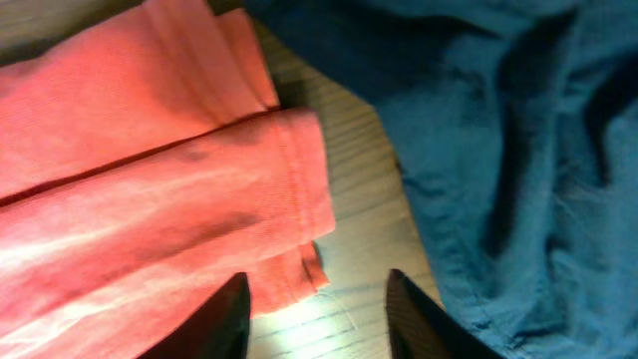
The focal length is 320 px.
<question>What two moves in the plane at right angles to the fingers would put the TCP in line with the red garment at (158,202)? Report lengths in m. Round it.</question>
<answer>0.07 meters left, 0.00 meters up.</answer>
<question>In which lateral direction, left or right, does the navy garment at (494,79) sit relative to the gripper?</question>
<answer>Right.</answer>
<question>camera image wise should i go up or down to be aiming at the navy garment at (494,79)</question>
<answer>Up.</answer>
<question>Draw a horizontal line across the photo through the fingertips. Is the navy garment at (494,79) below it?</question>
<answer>No.</answer>
